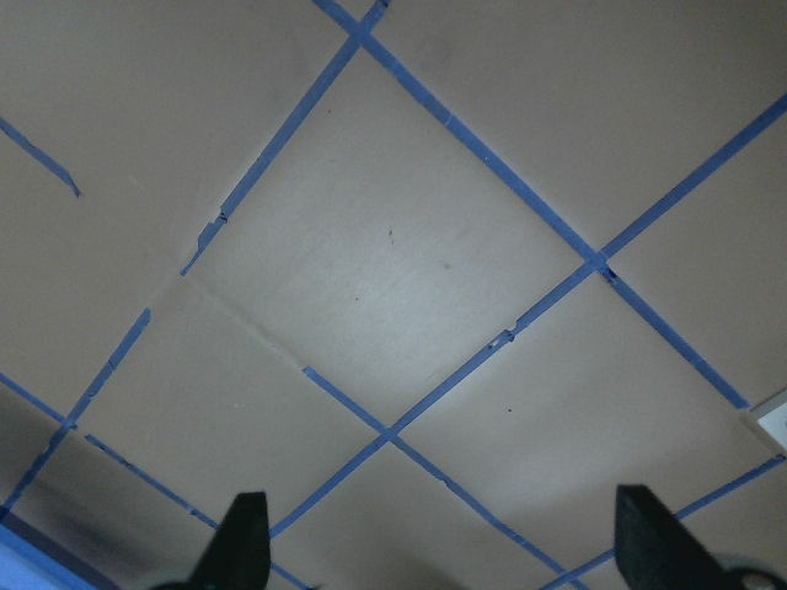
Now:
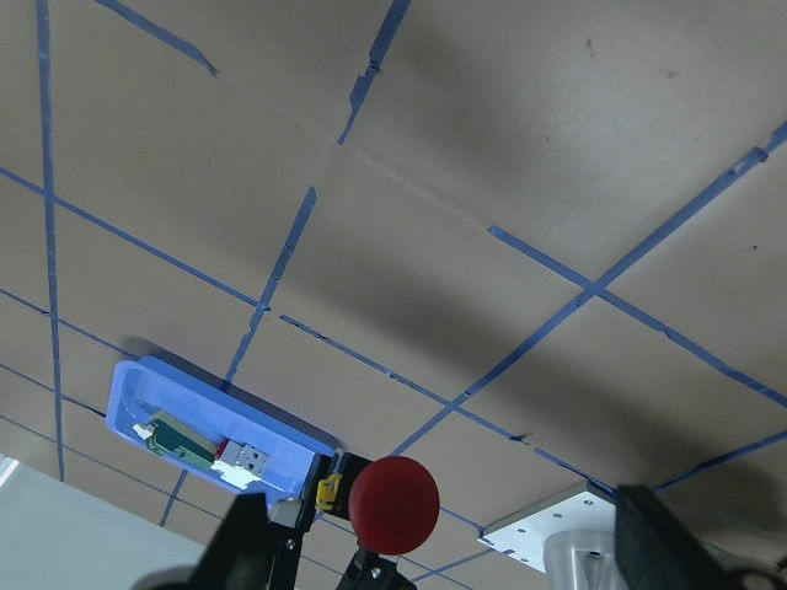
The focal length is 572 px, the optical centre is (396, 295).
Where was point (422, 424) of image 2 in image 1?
hidden
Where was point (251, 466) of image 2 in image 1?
out of view
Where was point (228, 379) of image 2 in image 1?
[7, 505]
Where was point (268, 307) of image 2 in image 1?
[75, 425]
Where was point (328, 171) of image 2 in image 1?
[166, 297]
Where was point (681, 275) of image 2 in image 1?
[456, 429]
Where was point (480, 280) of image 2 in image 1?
[290, 417]
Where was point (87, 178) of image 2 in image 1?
out of view
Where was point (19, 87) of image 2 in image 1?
out of view
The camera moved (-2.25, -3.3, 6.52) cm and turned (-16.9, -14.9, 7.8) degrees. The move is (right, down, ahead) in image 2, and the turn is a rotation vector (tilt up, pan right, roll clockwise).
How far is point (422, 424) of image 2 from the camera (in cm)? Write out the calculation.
In image 1: hidden, so can't triangulate
Depth by eye ≈ 69.1 cm
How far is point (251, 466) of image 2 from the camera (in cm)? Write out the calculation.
In image 1: out of view, so can't triangulate
Depth by eye ≈ 85.0 cm
